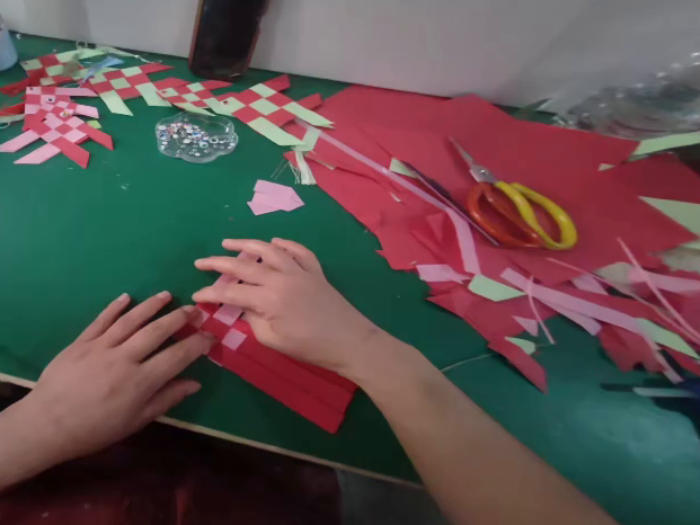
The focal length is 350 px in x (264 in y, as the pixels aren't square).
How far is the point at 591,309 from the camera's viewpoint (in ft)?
1.618

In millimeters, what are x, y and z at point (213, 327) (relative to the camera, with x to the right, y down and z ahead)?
(-108, 80, 313)

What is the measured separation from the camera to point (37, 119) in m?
0.290

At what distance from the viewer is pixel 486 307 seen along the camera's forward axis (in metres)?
0.444

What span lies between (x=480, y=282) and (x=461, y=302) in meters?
0.035

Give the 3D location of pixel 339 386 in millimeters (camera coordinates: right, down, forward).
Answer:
(-13, 130, 344)

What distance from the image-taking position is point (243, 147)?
1.321 ft

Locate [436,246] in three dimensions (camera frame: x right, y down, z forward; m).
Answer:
(0.077, -0.024, 0.446)

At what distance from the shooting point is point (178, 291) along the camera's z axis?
305 millimetres

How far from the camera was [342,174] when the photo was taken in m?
0.442

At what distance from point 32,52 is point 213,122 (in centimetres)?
32.5

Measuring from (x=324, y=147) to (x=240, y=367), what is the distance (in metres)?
0.333

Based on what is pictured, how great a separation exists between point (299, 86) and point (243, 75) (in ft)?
0.261

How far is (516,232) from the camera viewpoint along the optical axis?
1.615 ft

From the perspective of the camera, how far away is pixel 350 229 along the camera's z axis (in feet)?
1.369

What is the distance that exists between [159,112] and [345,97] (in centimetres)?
25.7

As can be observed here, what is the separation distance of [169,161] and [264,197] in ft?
0.399

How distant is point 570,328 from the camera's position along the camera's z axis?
0.473 m
